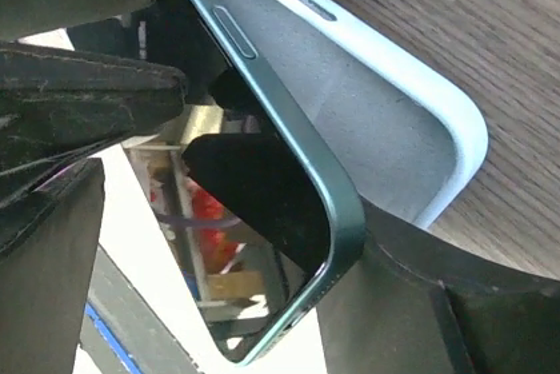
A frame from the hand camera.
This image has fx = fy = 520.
To protect a centred gripper from the case at pixel (368, 103), on which side should a bumper pad go, right or left? Right
With pixel x increasing to the right, is the image centre's x minus the case at pixel (368, 103)'s x-coordinate positive or negative? Negative
